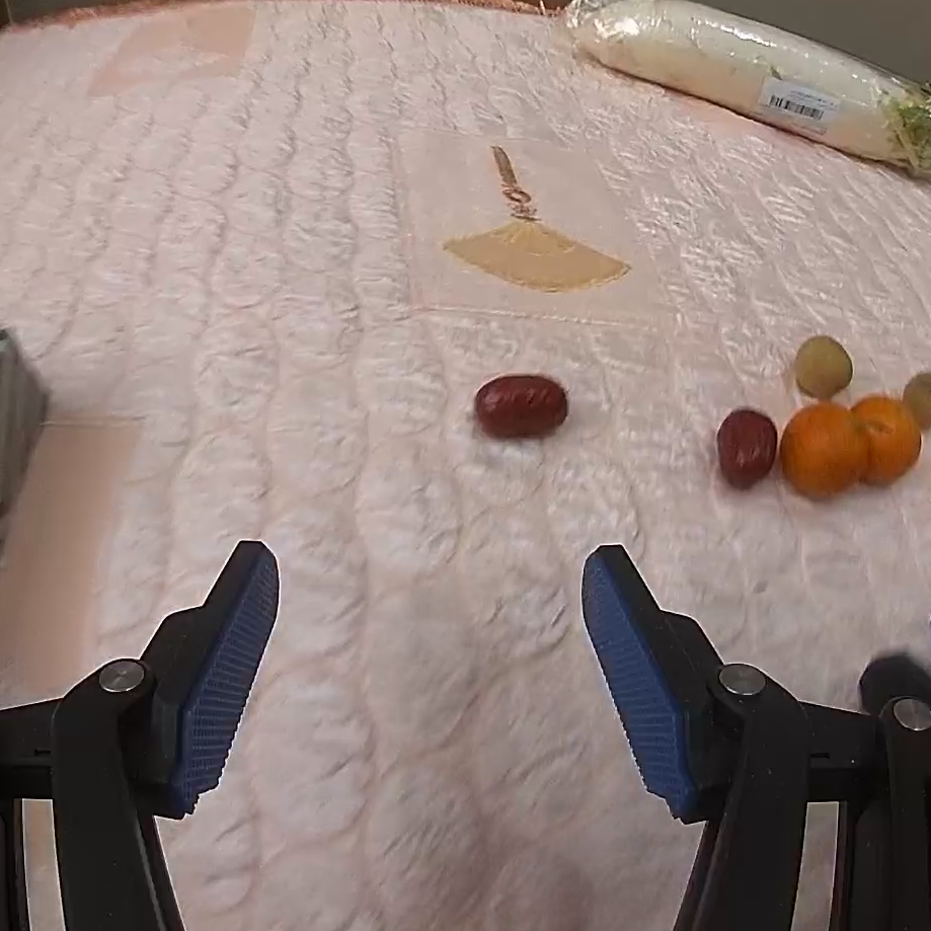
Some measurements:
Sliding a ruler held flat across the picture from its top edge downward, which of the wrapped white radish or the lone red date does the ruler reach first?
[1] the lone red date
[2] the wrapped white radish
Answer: 2
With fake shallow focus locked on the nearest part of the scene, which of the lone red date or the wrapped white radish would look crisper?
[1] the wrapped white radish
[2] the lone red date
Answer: 2
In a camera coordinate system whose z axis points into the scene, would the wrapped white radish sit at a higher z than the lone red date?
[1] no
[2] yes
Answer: 2
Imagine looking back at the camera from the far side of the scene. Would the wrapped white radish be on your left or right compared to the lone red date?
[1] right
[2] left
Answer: 2
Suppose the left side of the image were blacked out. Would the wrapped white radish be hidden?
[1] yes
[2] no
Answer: 2
